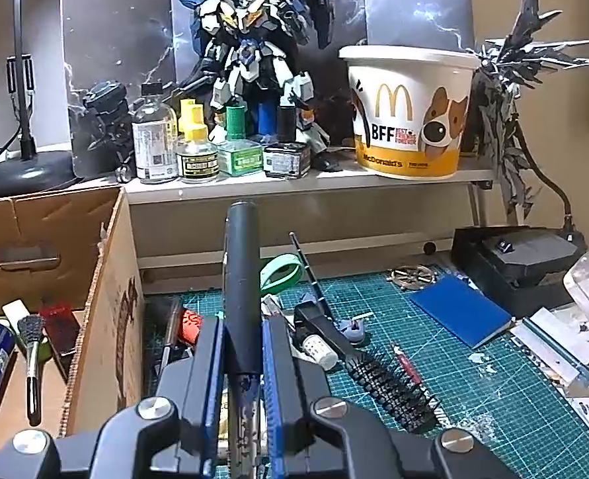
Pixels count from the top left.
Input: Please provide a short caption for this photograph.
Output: Robotic gripper above a cluttered hobby workbench
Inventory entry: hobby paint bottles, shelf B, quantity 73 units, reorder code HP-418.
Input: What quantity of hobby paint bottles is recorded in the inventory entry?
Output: The recorded quantity is 73 units.
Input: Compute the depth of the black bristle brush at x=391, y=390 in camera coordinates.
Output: 337 millimeters
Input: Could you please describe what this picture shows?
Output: A gripper holds a dark cylindrical object above a green cutting mat scattered with tools and a brush, with a cardboard box to the left and a shelf behind bearing small bottles, a model robot figure and a McDonald's bucket.
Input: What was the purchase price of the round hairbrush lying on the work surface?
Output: The photo cannot show its price.
